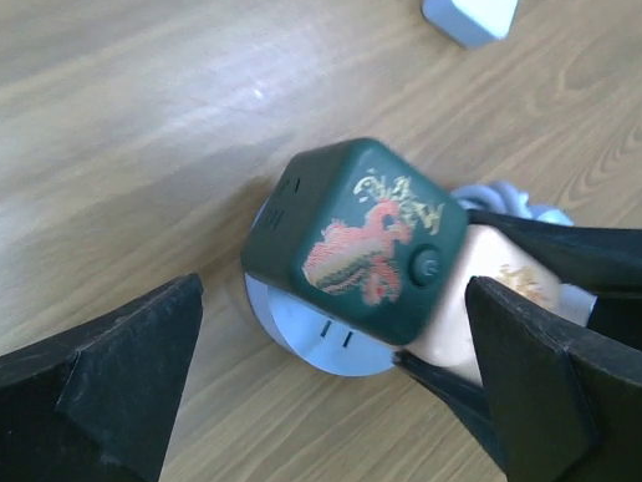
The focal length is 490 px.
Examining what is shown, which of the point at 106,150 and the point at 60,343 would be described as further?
the point at 106,150

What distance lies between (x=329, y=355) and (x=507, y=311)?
0.116 metres

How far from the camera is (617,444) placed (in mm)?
65

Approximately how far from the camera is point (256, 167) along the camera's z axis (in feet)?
0.747

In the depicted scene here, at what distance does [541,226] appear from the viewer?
17.9cm

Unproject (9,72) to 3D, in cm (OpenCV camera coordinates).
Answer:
(-11.5, -6.2, 18.5)

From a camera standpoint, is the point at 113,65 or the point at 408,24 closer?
the point at 113,65

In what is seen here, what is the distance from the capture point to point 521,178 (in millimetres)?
301

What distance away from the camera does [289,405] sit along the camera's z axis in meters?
0.242

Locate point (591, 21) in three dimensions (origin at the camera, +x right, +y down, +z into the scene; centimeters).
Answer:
(18.9, -15.3, 32.2)

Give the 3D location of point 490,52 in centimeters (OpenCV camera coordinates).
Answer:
(10.2, -11.3, 28.4)

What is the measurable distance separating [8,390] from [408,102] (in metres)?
0.232

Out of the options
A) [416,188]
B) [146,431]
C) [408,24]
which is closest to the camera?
[146,431]

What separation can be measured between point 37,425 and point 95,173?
0.142 metres

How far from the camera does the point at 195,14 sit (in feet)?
0.694

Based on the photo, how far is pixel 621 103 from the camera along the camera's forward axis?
34.0 cm

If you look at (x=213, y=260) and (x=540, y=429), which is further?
(x=213, y=260)

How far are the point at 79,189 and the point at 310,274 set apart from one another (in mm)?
110

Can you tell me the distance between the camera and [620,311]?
19.4cm

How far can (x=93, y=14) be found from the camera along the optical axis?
0.196 m

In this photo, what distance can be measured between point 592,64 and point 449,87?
0.133 metres

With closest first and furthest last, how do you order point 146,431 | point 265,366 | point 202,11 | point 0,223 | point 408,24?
point 146,431, point 0,223, point 202,11, point 265,366, point 408,24

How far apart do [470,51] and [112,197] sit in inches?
8.26
